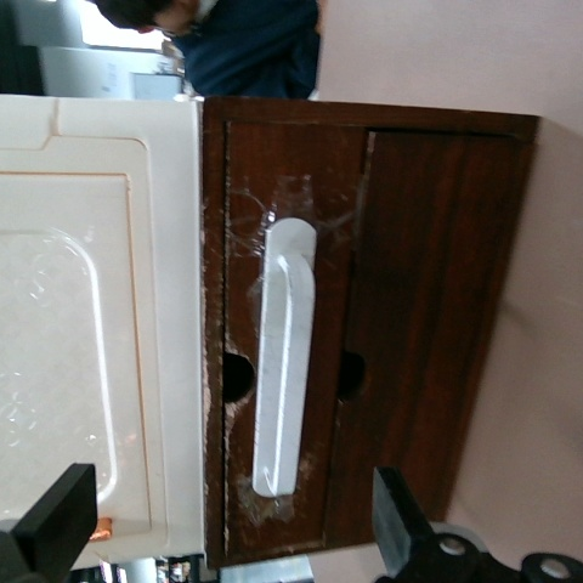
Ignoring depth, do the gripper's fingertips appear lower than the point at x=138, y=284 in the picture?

yes

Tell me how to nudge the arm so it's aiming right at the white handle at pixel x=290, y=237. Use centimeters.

2.7 to the right, 6.8 up

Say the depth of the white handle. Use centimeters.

27.9

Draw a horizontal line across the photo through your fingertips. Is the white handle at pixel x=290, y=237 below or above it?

above

